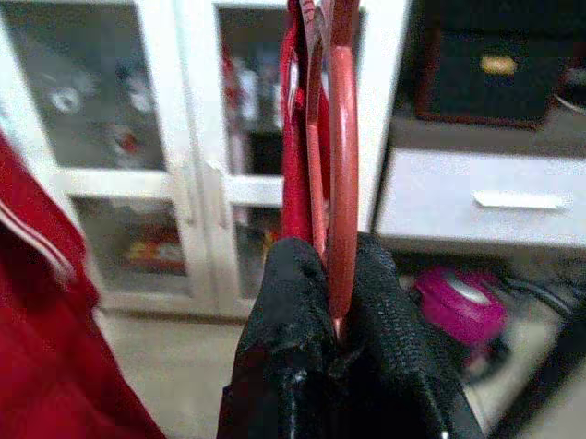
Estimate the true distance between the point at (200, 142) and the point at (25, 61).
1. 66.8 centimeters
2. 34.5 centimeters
2. 34.5 centimeters
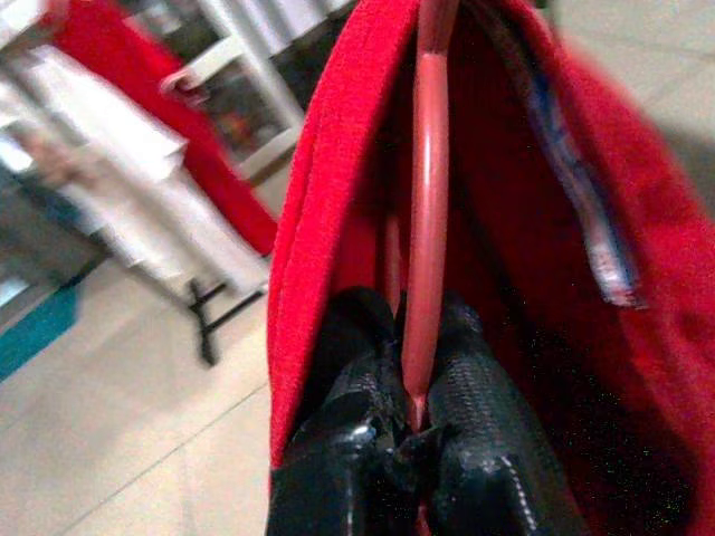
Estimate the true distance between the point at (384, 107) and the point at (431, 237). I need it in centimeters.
2.2 centimeters.
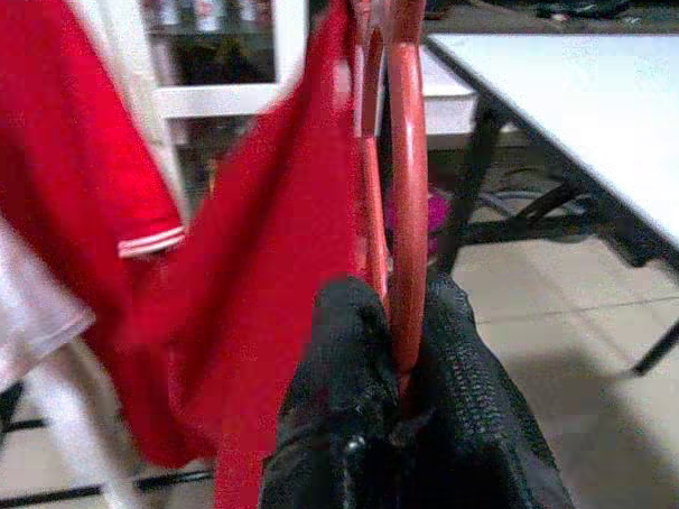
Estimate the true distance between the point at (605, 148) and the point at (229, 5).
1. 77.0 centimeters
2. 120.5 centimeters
1. 77.0 centimeters
